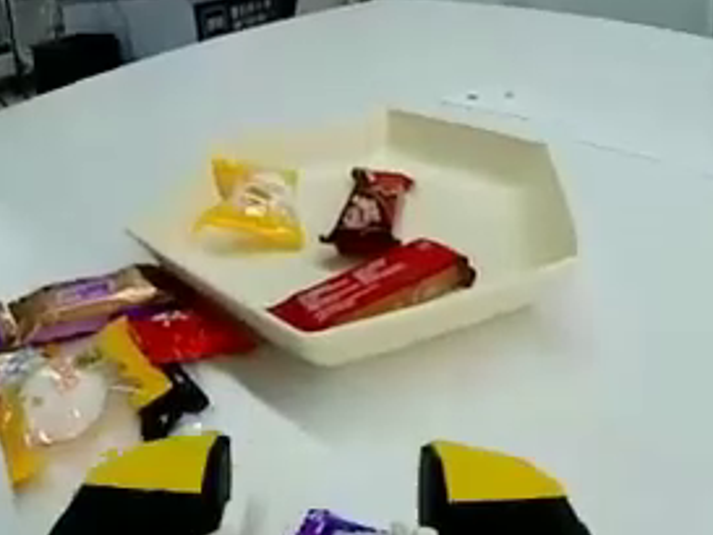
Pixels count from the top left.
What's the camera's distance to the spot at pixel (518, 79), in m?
I'd say 0.528 m.
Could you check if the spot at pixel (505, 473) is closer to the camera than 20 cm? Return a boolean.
true
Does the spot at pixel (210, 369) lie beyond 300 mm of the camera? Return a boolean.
false
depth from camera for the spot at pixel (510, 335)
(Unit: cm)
Approximately 22.3 cm.
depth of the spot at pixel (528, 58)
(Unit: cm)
Approximately 60.0 cm.
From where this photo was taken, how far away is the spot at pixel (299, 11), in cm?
Maybe 234.4 cm.
